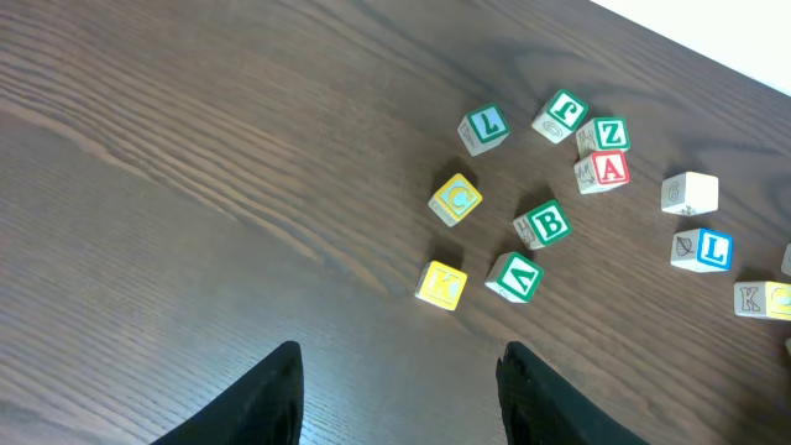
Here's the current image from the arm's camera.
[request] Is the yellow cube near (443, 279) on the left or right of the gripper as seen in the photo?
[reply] My answer: right.
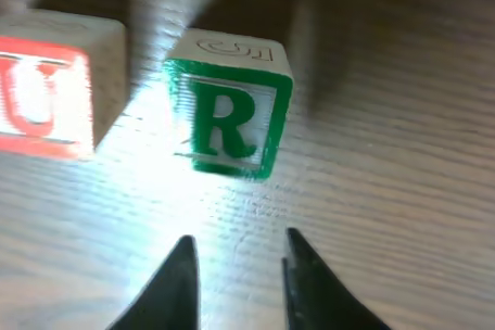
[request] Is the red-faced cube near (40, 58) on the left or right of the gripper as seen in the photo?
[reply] My answer: left.
